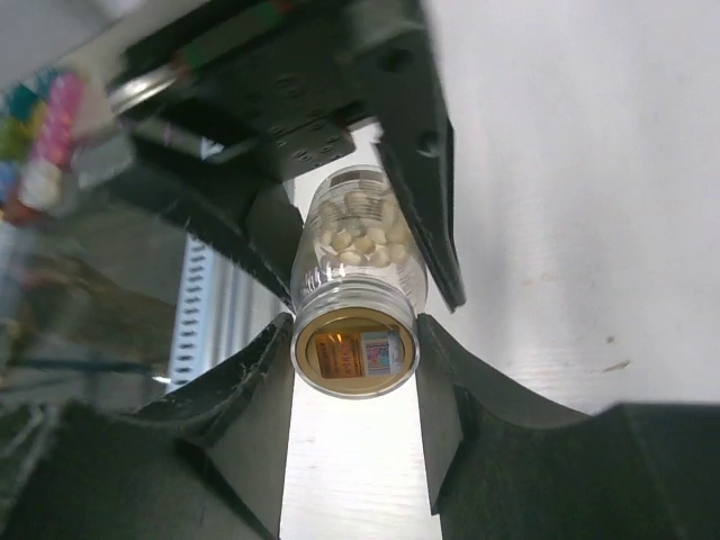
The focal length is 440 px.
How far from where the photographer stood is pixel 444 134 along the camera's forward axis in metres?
0.13

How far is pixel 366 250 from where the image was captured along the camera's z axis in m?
0.14

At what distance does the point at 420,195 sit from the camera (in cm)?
14.3

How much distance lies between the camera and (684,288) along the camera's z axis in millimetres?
257

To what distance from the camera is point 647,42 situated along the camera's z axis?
31.3 centimetres

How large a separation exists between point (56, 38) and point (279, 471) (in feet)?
0.38

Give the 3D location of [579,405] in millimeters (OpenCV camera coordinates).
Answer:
(131, 79, 260)

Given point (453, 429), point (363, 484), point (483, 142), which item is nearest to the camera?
point (453, 429)

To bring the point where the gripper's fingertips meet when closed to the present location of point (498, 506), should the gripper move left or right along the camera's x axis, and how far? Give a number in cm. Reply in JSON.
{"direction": "right", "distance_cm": 2.2}

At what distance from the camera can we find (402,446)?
0.968 ft

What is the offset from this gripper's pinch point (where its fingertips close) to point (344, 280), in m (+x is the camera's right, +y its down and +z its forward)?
(-0.004, -0.015, -0.014)

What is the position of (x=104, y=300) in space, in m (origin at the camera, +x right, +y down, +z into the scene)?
(-0.290, 0.031, 0.488)

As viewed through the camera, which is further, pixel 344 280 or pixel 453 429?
pixel 344 280

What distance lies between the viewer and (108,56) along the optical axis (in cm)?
11.0

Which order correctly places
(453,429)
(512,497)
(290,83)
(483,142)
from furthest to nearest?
(483,142)
(290,83)
(453,429)
(512,497)

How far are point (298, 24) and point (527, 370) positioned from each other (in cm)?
24.5

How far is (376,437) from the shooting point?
0.997 ft

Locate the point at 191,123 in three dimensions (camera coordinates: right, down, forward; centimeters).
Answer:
(-5.3, -4.7, 13.5)

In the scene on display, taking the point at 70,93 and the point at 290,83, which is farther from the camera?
the point at 70,93

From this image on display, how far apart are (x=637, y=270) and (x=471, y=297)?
0.10m

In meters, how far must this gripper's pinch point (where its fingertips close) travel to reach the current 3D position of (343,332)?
0.02

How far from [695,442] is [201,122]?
5.58 inches

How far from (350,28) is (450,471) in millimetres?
100

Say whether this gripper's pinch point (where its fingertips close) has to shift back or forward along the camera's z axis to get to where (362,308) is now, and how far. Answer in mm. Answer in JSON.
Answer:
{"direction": "back", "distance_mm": 24}

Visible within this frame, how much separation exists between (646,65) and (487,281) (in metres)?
0.19

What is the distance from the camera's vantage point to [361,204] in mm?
163

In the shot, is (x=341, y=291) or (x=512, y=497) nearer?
(x=512, y=497)
